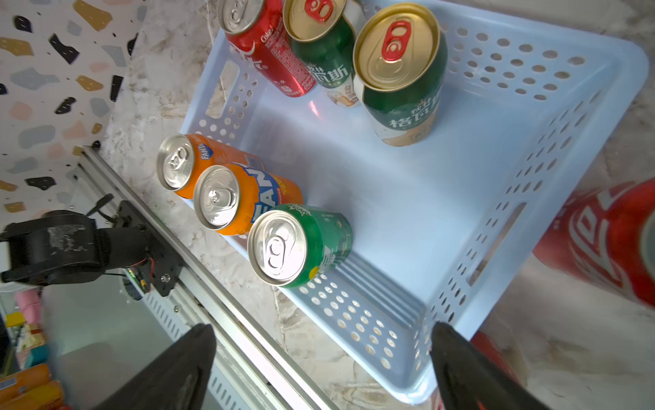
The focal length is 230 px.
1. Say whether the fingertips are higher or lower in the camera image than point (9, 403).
Higher.
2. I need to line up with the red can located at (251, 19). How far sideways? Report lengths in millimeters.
64 left
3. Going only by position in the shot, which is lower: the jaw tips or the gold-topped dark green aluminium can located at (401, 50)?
The jaw tips.
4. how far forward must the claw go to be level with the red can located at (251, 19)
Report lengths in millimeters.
182
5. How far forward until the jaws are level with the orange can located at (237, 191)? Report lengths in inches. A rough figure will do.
5
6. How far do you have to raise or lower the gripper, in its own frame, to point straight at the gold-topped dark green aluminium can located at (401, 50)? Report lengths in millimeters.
104 up
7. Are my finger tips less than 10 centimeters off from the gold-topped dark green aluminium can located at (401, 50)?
No.
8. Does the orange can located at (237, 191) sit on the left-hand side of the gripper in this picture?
Yes.
